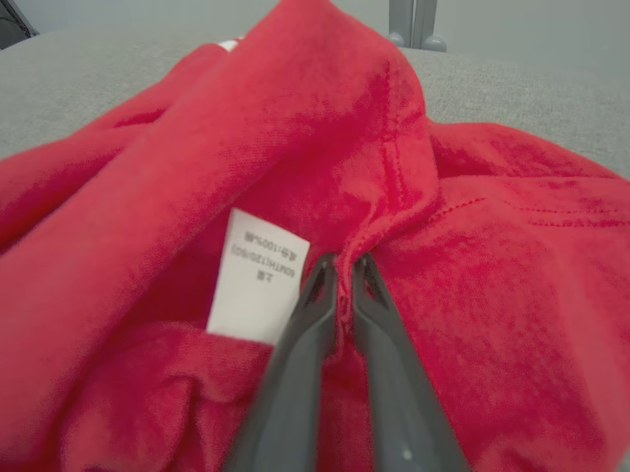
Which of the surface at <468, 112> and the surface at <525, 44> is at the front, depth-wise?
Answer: the surface at <468, 112>
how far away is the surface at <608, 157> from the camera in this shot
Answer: about 166 millimetres
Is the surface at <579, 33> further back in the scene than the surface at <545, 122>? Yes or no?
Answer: yes
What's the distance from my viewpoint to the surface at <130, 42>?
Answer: about 340 millimetres
